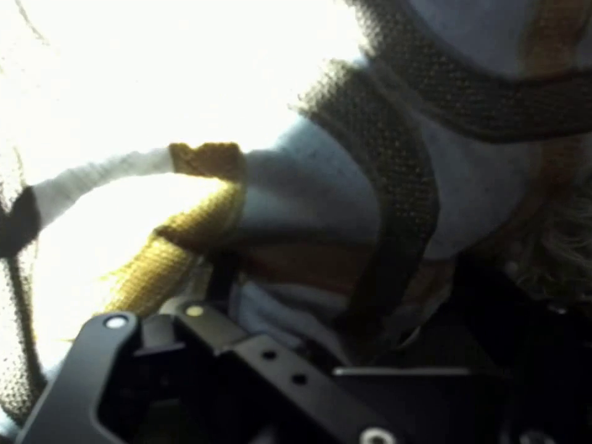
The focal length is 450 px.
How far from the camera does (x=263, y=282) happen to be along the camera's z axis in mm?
138

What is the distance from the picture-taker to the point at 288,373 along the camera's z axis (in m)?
0.087

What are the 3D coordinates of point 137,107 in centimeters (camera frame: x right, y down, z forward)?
(-5.0, -3.7, 14.1)

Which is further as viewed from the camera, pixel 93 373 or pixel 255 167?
pixel 255 167

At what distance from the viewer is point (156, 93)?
14.1 centimetres

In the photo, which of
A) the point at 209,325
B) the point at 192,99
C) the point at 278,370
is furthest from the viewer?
the point at 192,99

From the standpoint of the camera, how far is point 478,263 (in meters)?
0.152

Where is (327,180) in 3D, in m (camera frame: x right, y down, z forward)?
(0.009, -0.012, 0.129)

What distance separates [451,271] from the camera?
0.489 feet

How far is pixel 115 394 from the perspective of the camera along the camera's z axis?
0.278 ft

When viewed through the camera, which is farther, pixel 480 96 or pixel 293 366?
pixel 480 96

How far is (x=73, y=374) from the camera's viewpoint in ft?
0.293

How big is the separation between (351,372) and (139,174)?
8.5 cm

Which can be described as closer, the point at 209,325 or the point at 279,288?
the point at 209,325

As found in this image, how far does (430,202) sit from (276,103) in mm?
53

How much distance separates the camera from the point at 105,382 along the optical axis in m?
0.087

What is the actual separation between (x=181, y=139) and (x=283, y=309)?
0.060 meters

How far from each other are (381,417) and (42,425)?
0.059 meters

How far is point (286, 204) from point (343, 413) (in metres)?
0.069

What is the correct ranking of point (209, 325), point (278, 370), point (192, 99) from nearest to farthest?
1. point (278, 370)
2. point (209, 325)
3. point (192, 99)

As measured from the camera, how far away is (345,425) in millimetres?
72

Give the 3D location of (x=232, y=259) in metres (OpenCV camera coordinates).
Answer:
(-0.020, 0.012, 0.138)
